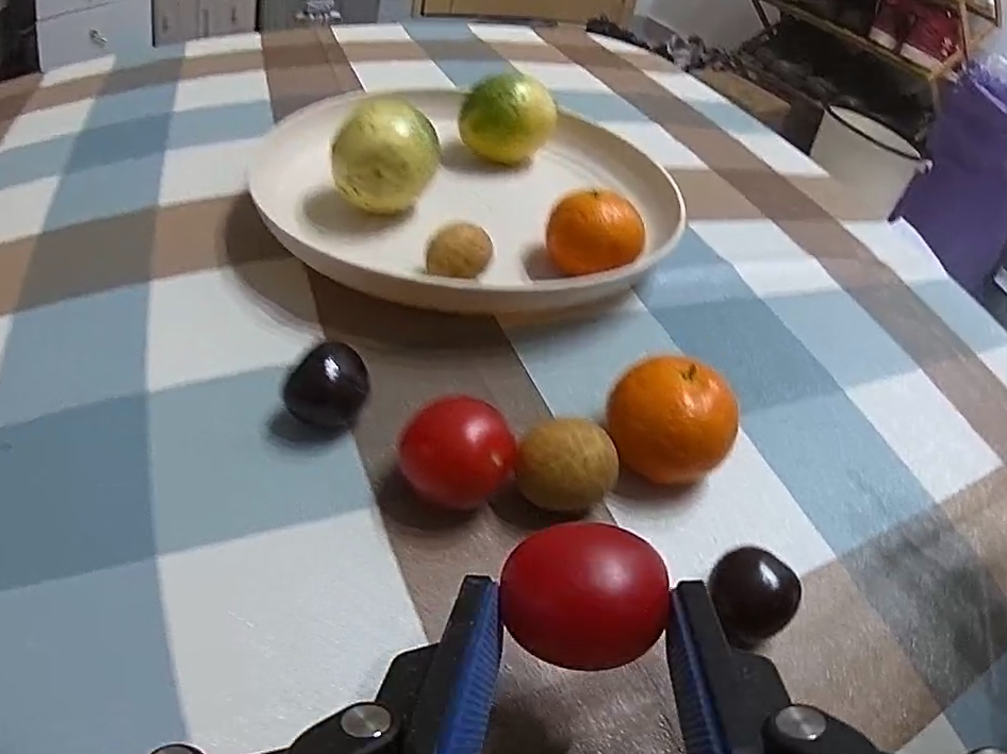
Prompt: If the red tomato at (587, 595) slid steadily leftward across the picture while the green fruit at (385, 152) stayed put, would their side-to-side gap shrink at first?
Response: yes

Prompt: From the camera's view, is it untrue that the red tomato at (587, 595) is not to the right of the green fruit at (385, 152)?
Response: yes

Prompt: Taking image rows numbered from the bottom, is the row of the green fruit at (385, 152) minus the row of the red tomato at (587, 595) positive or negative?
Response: positive

